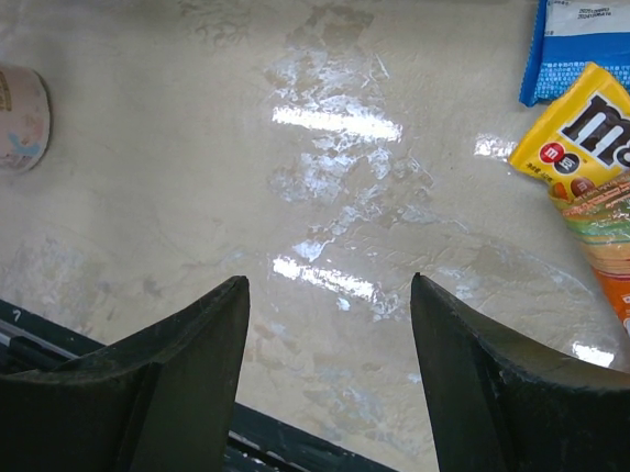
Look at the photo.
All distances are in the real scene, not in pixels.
What is the Euclidean distance between point x=452, y=397 and point x=518, y=86?

227 millimeters

Let me know whether point x=59, y=307 is farther from the camera than 200 millimeters.

yes

How much more remote from the camera is point x=406, y=449 than point x=518, y=86?

43 millimeters

Say how far point x=46, y=102 is from point x=11, y=99.

34 millimeters

I'm wondering how far point x=406, y=449 is from point x=59, y=307.

358 millimeters

